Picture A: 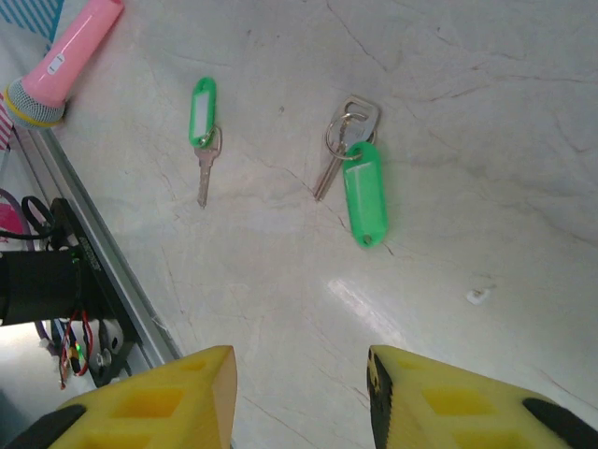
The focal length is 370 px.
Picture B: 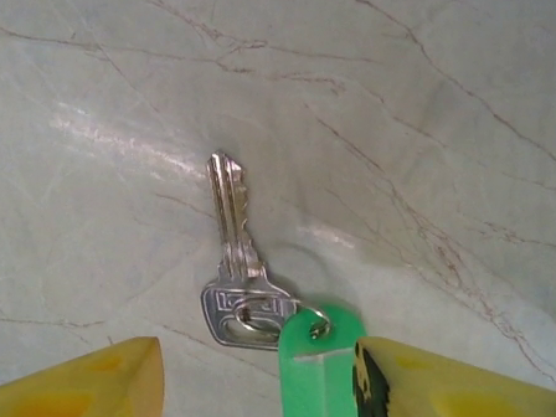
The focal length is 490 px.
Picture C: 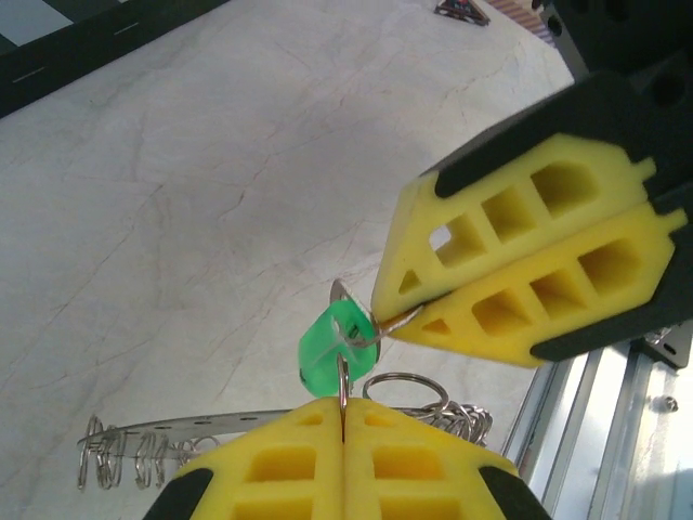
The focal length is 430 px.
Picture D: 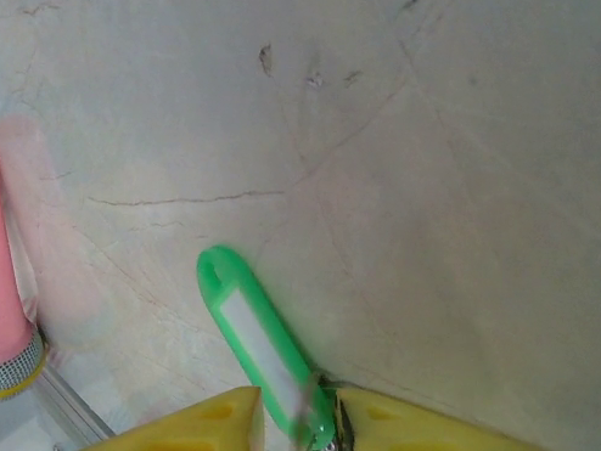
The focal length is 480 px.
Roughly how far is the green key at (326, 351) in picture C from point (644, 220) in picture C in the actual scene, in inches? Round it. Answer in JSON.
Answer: {"result_in": 3}
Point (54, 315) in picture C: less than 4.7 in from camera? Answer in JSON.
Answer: {"result": false}
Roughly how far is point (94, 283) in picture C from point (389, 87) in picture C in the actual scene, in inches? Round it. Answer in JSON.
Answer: {"result_in": 12}
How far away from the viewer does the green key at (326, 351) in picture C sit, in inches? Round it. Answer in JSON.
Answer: {"result_in": 4}
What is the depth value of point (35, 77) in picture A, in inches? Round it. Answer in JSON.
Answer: {"result_in": 14}
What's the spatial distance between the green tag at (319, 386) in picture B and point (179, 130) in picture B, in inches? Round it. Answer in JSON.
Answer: {"result_in": 3}
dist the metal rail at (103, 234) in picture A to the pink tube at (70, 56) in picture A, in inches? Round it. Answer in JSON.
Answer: {"result_in": 7}
